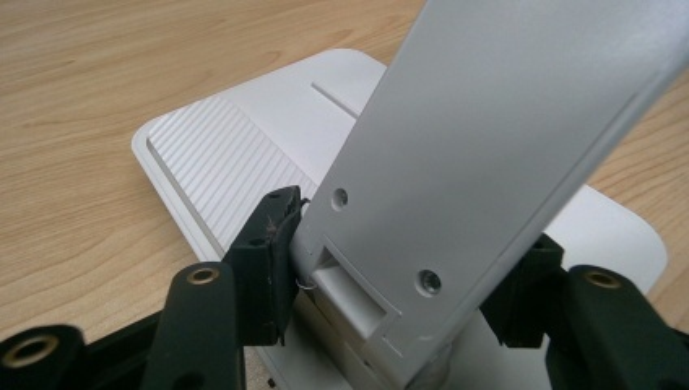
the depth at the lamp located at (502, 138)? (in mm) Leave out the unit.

53

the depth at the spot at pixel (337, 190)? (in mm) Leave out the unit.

75

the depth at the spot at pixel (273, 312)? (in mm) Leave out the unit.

76

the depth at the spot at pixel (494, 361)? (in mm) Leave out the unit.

89

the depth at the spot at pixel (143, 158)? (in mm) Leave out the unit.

148

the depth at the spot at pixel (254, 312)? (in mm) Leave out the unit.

76

